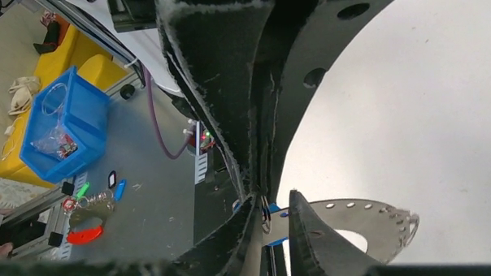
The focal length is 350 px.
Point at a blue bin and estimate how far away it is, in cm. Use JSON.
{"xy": [71, 105], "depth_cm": 78.1}
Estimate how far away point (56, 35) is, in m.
2.85
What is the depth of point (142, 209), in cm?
65.0
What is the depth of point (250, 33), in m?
0.08
